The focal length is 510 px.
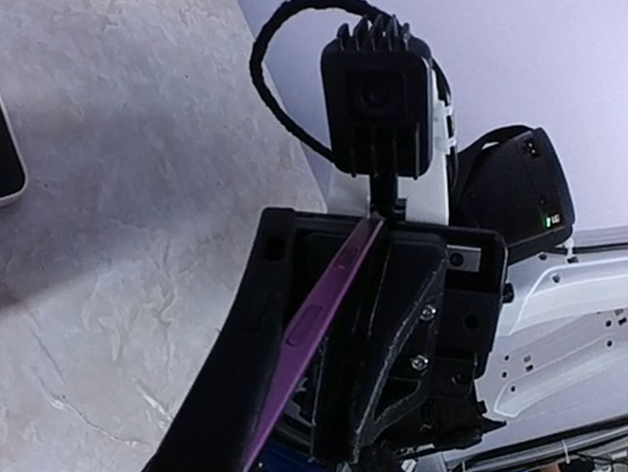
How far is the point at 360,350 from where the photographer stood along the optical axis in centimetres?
14.4

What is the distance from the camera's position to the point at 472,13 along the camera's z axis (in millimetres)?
633

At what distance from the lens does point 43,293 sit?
24.3cm

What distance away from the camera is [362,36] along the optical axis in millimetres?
152

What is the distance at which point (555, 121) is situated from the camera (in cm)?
63.1

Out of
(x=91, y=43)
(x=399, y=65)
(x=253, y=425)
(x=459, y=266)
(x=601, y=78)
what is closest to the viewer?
(x=253, y=425)

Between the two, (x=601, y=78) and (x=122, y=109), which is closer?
(x=122, y=109)

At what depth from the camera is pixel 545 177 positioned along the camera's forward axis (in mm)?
251

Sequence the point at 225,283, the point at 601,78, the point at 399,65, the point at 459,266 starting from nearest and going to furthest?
1. the point at 399,65
2. the point at 459,266
3. the point at 225,283
4. the point at 601,78

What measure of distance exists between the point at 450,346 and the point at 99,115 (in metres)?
0.277

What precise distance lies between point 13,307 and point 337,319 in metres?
0.173

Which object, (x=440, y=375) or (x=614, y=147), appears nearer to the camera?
(x=440, y=375)

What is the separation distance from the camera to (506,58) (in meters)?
0.633

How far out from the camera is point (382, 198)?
7.73 inches

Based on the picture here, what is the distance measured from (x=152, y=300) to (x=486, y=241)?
0.220 m

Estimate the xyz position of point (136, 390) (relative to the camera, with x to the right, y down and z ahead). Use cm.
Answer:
(-10.4, 9.4, 28.1)

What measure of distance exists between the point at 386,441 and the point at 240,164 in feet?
1.138

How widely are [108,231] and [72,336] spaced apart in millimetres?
78

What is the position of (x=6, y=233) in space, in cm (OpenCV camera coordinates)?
(-16.1, -0.1, 23.2)

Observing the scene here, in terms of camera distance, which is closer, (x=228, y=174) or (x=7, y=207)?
(x=7, y=207)

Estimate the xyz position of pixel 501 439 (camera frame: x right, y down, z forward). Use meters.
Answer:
(0.317, 0.338, 0.765)

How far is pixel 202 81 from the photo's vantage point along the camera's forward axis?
486 millimetres

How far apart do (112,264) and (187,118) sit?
0.601 feet
